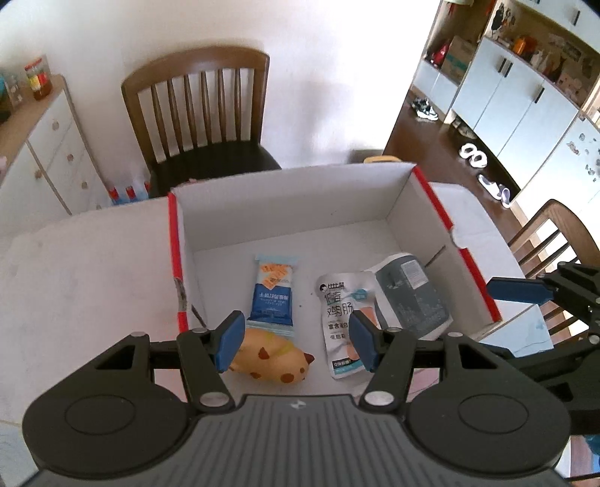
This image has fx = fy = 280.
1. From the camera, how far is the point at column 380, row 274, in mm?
Depth: 309 mm.
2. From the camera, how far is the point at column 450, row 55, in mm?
Depth: 1694 mm.
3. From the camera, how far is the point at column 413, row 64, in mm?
Depth: 844 mm.
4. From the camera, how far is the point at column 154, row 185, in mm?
Depth: 811 mm.
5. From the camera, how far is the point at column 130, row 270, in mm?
Depth: 302 mm.
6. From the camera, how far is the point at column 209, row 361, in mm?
Depth: 75 mm.
